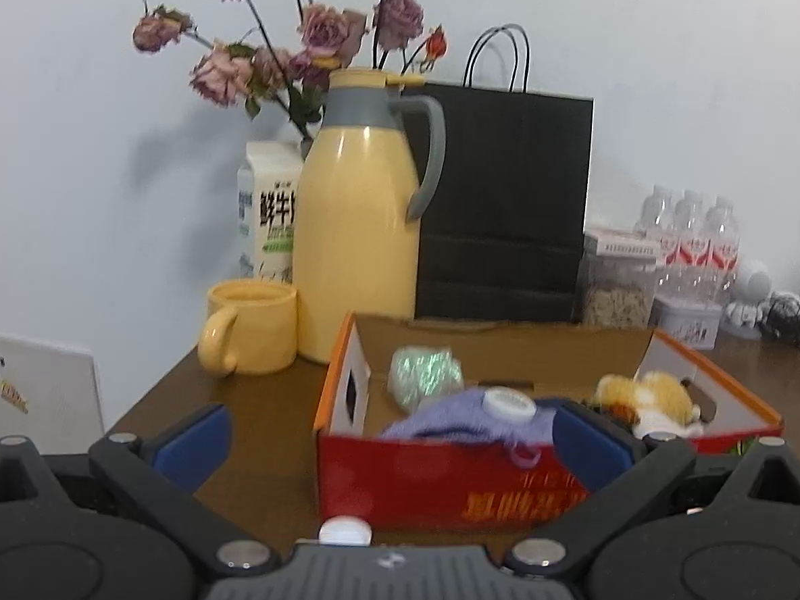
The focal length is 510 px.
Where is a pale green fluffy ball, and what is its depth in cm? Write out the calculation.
Position in the image: (424, 376)
Edges: (387, 389), (454, 356)
Apparent size = √((454 - 387)² + (389 - 356)²) = 75 px
Physical size ≈ 6.4 cm
Distance = focal length × physical size / apparent size = 510 × 6.4 / 75 = 43.5 cm
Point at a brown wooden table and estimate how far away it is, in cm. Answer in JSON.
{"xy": [262, 440], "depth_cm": 38.2}
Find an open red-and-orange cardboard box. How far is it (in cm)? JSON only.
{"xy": [431, 480], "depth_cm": 27.2}
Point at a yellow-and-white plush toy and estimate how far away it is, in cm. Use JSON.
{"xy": [651, 396], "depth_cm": 36.3}
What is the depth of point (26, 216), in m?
0.788
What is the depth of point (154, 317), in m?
0.820
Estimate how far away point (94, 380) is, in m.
0.853
